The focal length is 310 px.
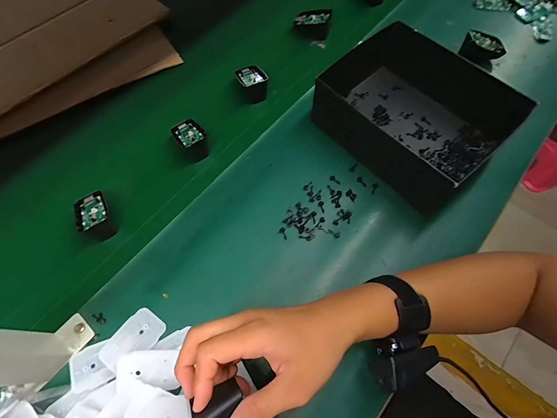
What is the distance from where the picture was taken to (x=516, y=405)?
0.973 metres

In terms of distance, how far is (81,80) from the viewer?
0.565 metres

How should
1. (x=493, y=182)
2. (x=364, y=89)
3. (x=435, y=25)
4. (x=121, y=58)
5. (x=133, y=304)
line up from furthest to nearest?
1. (x=435, y=25)
2. (x=121, y=58)
3. (x=364, y=89)
4. (x=493, y=182)
5. (x=133, y=304)

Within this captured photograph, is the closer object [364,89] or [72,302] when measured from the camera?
[72,302]

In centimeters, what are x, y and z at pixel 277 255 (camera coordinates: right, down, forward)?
(-0.1, 6.1, 41.2)

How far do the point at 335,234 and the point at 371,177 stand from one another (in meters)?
0.105

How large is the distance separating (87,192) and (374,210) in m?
0.426

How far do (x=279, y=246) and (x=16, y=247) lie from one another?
0.362 m

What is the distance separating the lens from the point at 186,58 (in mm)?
588

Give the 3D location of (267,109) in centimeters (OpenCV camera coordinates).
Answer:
(-2.0, -17.7, 55.0)

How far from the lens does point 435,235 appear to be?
16.28 inches

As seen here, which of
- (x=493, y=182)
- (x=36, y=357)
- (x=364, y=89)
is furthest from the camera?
(x=364, y=89)

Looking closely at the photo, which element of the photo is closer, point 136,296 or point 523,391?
point 136,296

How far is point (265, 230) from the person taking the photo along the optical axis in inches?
16.71

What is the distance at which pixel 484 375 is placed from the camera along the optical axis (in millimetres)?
1011

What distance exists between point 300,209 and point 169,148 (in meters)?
0.241

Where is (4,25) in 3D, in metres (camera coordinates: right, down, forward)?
(-0.561, -0.376, 0.635)

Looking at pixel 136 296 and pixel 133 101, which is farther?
pixel 133 101

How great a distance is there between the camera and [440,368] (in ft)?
3.380

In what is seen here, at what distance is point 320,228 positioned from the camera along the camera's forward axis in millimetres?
426

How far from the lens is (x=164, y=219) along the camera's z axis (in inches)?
17.22

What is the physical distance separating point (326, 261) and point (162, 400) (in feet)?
0.778

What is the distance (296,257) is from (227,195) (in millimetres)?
131
